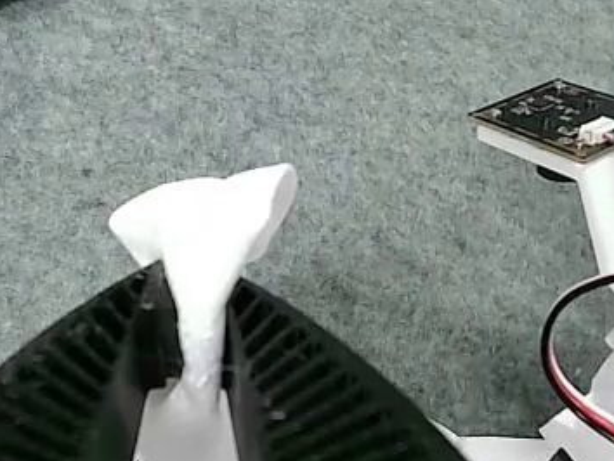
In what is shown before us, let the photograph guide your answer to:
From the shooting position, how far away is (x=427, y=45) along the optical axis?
0.360 metres

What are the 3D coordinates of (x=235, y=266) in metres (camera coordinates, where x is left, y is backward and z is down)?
(0.012, -0.136, 0.006)

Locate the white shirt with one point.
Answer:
[207,224]

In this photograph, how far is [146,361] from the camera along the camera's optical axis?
4.82 inches

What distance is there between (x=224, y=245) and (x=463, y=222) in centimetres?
21.1

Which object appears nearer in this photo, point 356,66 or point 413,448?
point 413,448

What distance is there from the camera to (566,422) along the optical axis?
0.683 ft

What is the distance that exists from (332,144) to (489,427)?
122 millimetres

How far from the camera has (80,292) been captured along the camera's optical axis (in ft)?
0.916

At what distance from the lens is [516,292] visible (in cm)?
33.0

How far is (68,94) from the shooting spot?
303 mm

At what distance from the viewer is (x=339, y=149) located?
1.079 feet

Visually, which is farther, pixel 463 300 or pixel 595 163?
pixel 463 300

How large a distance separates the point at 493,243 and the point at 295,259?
0.084 meters

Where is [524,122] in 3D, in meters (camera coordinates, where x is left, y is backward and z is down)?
(-0.058, -0.216, -0.029)

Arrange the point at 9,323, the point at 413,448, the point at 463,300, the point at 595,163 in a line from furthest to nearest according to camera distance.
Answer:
1. the point at 463,300
2. the point at 9,323
3. the point at 595,163
4. the point at 413,448

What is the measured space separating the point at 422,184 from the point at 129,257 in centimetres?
12.6

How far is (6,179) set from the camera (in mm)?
284
